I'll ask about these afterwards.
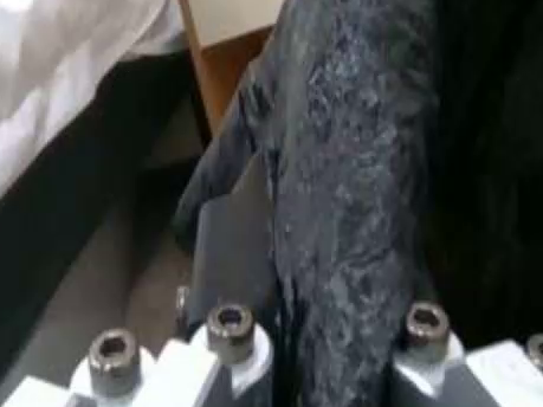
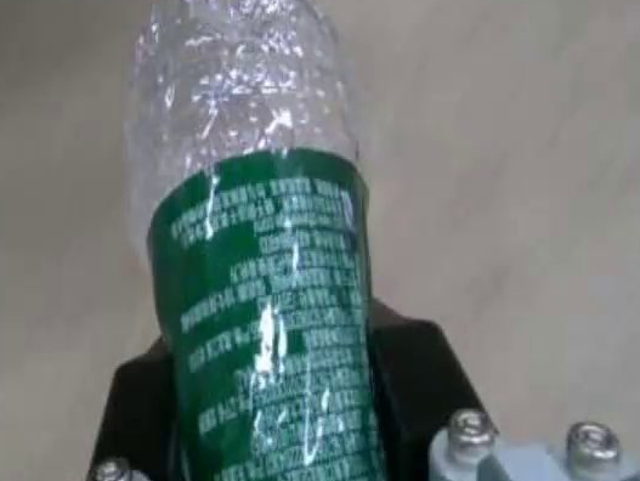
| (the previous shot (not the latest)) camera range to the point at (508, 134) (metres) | 0.196 |
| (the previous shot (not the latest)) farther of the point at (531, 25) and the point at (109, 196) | point at (109, 196) |
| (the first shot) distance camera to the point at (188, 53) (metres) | 0.891 |
